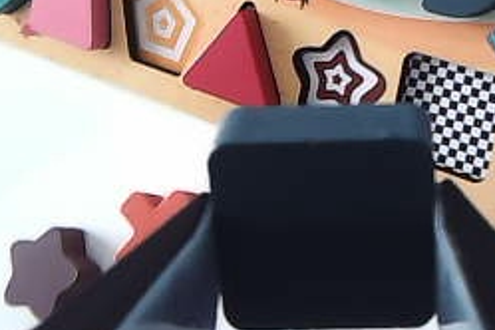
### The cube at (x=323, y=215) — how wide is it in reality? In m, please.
0.028

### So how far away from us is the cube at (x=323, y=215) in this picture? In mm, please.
113

